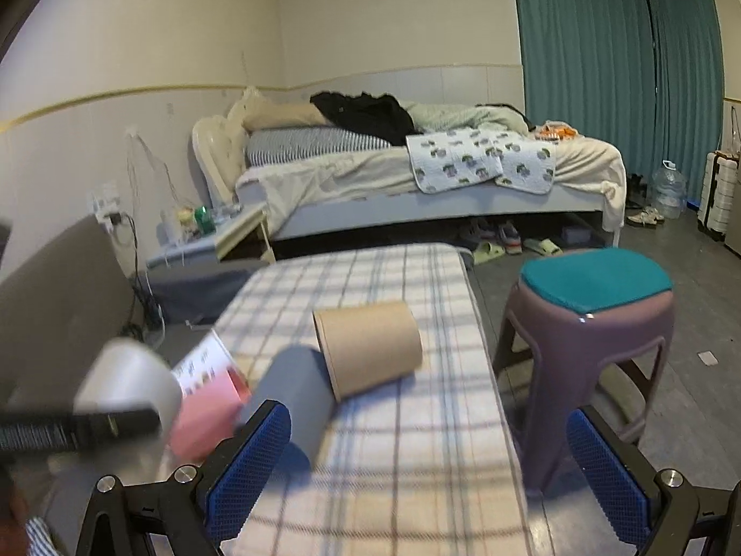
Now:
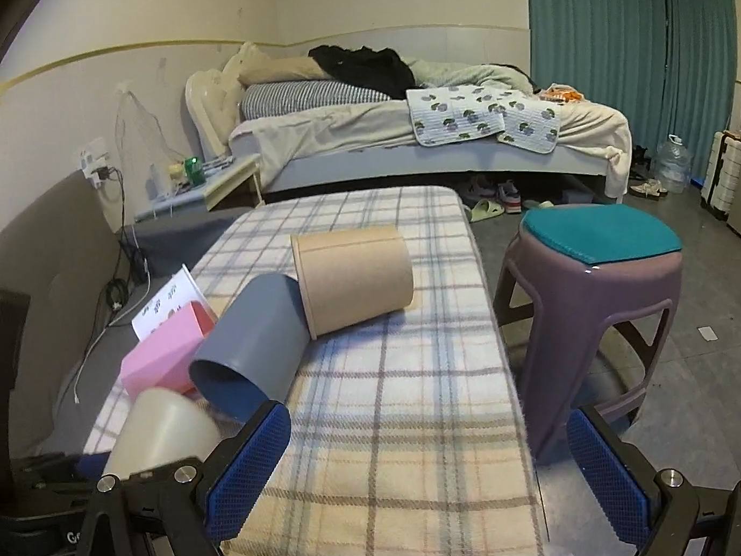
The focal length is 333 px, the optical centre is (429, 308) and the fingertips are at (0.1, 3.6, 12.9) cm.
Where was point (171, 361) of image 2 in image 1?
[210, 422]
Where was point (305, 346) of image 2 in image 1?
[331, 408]
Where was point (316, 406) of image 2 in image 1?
[343, 458]
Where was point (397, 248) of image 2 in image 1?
[406, 323]
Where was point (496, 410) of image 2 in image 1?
[495, 458]
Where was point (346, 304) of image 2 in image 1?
[365, 372]
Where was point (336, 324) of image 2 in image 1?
[357, 388]
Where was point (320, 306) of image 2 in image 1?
[343, 376]
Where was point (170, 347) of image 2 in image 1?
[207, 408]
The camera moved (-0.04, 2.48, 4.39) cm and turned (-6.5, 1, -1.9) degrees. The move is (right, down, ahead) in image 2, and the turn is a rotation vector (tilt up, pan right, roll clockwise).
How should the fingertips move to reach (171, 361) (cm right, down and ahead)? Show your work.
Match in image 1: (210, 422)
Lens distortion: too large to triangulate
Depth ≈ 19.4 cm
Right of the camera ≈ -19.6 cm
Down from the camera ≈ 4.0 cm
Offset = (right, down, depth) - fingertips = (-19.6, 4.0, 19.4) - (0.1, 3.6, 12.9) = (-19.7, 0.4, 6.5) cm
Would closing now pinch that exact spot? no
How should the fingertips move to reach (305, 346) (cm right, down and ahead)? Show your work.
Match in image 1: (331, 408)
Lens distortion: too large to triangulate
Depth ≈ 24.1 cm
Right of the camera ≈ -9.5 cm
Down from the camera ≈ 2.9 cm
Offset = (right, down, depth) - fingertips = (-9.5, 2.9, 24.1) - (0.1, 3.6, 12.9) = (-9.6, -0.7, 11.2) cm
Would closing now pinch that exact spot? no
